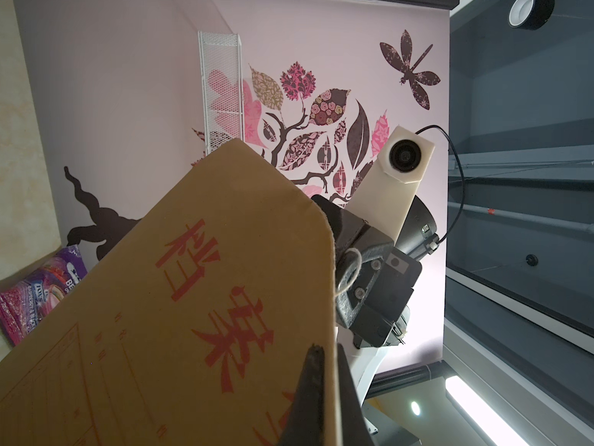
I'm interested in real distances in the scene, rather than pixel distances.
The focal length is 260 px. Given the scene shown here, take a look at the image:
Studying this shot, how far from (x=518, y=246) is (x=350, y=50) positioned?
9.280ft

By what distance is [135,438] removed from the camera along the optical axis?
0.360ft

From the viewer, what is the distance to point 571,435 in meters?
1.403

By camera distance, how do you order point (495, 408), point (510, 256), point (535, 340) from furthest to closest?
point (510, 256) > point (535, 340) > point (495, 408)

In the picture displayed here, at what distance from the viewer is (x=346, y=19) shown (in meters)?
0.628

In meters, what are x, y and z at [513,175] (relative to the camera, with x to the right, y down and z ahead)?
(1.900, -0.388, 2.066)

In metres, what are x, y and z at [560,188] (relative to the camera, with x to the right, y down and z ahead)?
(2.261, -0.277, 1.982)

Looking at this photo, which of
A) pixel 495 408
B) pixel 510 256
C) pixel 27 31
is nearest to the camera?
pixel 27 31

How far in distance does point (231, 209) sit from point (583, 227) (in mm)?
2217

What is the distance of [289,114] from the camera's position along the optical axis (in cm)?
63.7

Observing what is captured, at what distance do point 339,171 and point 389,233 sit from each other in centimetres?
51.3

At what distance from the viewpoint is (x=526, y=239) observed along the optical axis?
2336 millimetres

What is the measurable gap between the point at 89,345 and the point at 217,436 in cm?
8.4

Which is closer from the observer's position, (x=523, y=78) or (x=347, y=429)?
(x=347, y=429)

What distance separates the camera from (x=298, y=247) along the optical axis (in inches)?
4.95

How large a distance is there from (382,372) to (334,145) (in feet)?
2.224

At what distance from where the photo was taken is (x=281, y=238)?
13.2cm

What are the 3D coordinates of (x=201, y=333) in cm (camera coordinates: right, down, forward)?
(-4.1, 4.5, 11.8)

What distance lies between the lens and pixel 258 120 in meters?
0.627

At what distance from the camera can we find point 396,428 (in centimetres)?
70.0

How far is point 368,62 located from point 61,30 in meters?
0.656

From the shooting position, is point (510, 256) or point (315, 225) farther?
point (510, 256)

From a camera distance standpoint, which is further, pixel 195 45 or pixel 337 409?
pixel 195 45
